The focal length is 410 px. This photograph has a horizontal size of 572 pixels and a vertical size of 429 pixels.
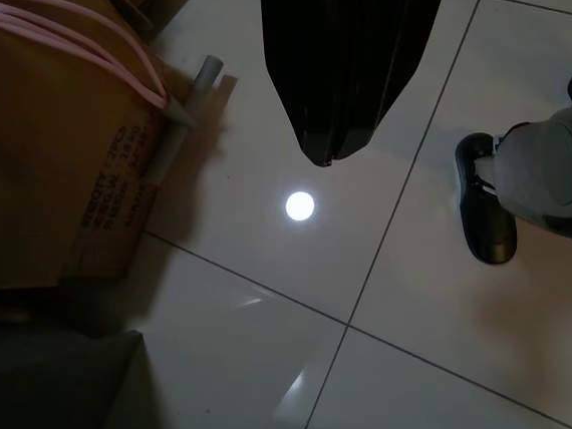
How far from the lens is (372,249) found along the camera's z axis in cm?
63.2

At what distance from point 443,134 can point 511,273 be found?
9.02 inches

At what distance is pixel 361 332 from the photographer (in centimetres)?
62.8

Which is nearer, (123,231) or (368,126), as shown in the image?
(368,126)

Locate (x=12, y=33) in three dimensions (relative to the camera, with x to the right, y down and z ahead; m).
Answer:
(-0.230, -0.153, 0.341)

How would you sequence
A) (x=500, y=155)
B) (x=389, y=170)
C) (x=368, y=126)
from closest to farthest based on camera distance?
(x=368, y=126) → (x=500, y=155) → (x=389, y=170)

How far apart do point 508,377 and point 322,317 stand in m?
0.276

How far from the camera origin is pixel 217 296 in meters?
0.671

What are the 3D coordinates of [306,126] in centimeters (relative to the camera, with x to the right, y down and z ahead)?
(0.4, -1.8, 8.3)

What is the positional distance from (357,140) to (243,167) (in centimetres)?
60.1

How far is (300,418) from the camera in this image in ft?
2.059

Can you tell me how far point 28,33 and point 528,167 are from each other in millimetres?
425

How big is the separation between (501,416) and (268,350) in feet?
1.141

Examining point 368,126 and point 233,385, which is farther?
point 233,385

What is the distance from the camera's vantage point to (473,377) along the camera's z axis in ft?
1.936

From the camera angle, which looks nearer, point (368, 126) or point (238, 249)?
point (368, 126)

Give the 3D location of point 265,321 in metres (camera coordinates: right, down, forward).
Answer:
(-0.033, 0.170, 0.656)

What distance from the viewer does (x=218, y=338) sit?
2.189 feet

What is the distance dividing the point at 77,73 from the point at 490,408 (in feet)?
2.212

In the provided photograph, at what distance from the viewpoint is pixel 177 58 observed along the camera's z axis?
2.359 ft

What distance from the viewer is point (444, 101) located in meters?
0.625

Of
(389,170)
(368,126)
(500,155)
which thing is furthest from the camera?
(389,170)

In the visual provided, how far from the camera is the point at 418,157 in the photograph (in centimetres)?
62.9
